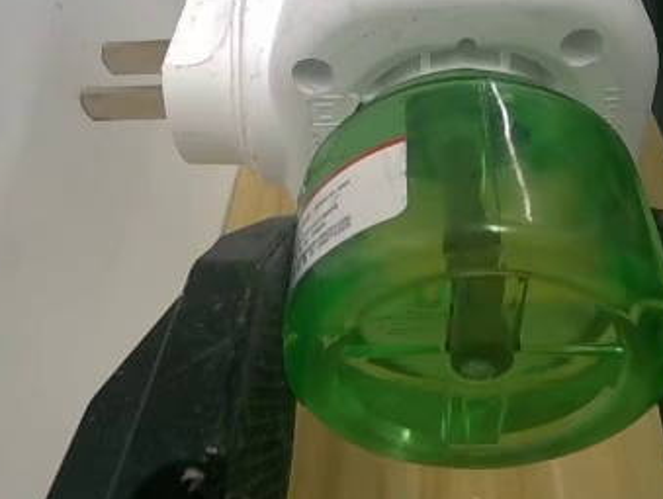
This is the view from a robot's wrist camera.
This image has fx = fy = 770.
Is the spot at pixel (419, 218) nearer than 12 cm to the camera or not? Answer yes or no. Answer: yes
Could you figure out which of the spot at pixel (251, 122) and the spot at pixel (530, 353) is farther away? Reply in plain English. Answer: Ranking the spot at pixel (251, 122) and the spot at pixel (530, 353) by depth, the farther comes out as the spot at pixel (251, 122).
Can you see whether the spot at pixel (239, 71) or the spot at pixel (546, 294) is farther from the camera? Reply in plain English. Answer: Between the spot at pixel (239, 71) and the spot at pixel (546, 294), the greater distance from the camera belongs to the spot at pixel (239, 71).
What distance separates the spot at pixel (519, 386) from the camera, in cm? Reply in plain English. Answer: In camera coordinates, the spot at pixel (519, 386) has a depth of 8.3 cm.
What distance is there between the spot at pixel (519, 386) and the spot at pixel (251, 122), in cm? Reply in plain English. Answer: A string stretched from the spot at pixel (519, 386) to the spot at pixel (251, 122) would measure 5.3 cm.
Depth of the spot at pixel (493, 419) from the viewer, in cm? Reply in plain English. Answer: Looking through the camera, the spot at pixel (493, 419) is about 8.7 cm away.
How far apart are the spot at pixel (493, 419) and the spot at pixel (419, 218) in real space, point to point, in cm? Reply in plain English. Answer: Going straight from the spot at pixel (493, 419) to the spot at pixel (419, 218) covers 2.8 cm.
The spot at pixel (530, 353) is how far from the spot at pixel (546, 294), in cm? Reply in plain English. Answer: The distance from the spot at pixel (546, 294) to the spot at pixel (530, 353) is 0.9 cm.
